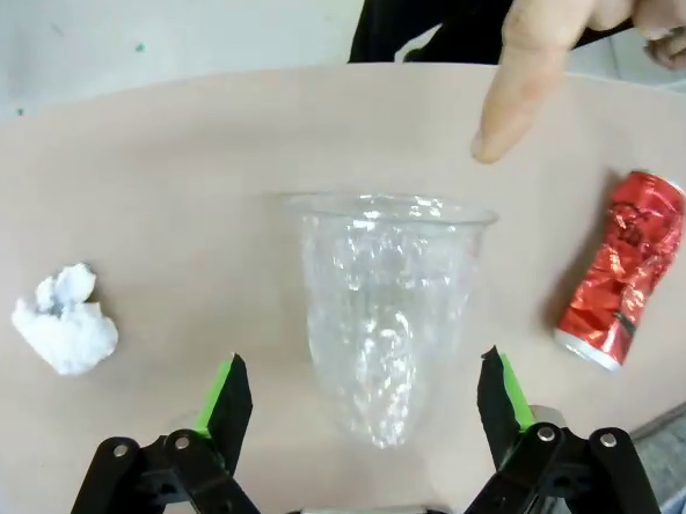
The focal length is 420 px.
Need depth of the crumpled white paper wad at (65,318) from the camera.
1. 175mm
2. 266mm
1
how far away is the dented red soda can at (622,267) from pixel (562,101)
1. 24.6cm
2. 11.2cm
2
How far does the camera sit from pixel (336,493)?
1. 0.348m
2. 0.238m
2
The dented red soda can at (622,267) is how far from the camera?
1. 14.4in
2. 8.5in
2
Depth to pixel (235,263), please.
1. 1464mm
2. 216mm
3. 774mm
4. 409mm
2
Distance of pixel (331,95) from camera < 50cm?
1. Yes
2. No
1
